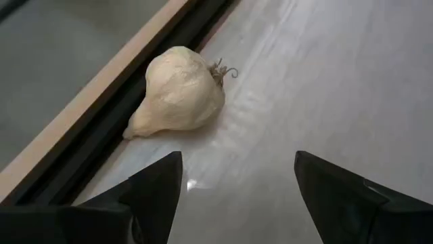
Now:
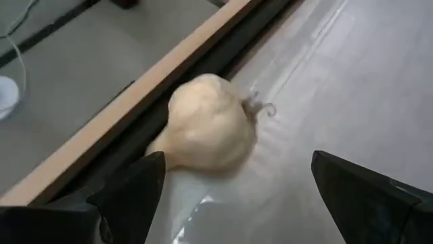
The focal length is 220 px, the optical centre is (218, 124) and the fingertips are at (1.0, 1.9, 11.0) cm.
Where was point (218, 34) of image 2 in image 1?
[182, 11]
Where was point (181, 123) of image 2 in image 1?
[158, 91]
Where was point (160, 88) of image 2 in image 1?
[133, 65]
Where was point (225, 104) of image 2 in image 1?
[195, 70]
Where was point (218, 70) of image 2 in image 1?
[186, 44]
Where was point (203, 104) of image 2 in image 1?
[175, 72]
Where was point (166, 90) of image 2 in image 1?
[138, 67]
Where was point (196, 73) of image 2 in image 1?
[166, 49]
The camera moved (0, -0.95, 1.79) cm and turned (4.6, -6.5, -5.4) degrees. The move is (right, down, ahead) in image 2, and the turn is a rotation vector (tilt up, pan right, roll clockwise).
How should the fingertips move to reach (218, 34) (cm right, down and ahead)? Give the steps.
In image 1: (182, 11)
Lens distortion: small
With the camera's turn undone = (182, 11) rotated by (-4.6, 6.5, 5.4) degrees = (218, 32)
Shift in y = 32 - 34 = -2 px, too small to triangulate
Depth ≈ 14.9 cm
Right of the camera = (x - centre x) * depth / focal length = (218 - 218) * 14.9 / 220 = 0.0 cm
Down from the camera = (y - centre y) * depth / focal length = (34 - 124) * 14.9 / 220 = -6.1 cm
Offset = (right, down, depth) - fingertips = (0.0, -6.1, 14.9) - (1.0, 1.9, 11.0) = (-1.0, -8.0, 3.9) cm
If I closed now, would that point be between the fingertips? no
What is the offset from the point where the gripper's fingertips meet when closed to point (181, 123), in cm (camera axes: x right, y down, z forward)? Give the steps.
In image 1: (158, 91)
Lens distortion: small
With the camera's turn undone = (158, 91) rotated by (-4.6, 6.5, 5.4) degrees = (187, 105)
Shift in y = 105 - 123 = -18 px
Pixels from centre = 105 - 124 = -19 px
Depth = (focal length * move down - pixels from centre * move ahead) / shift = (220 * (-0.95) - (-19) * 1.79) / (-18) = (-209 - (-34.01)) / (-18) = -174.99 / (-18) = 9.7 cm
Right of the camera = (x - centre x) * depth / focal length = (181 - 218) * 9.7 / 220 = -1.6 cm
Down from the camera = (y - centre y) * depth / focal length = (123 - 124) * 9.7 / 220 = 0.0 cm
Offset = (right, down, depth) - fingertips = (-1.6, 0.0, 9.7) - (1.0, 1.9, 11.0) = (-2.6, -1.9, -1.3) cm
If I closed now, would that point be between the fingertips? no
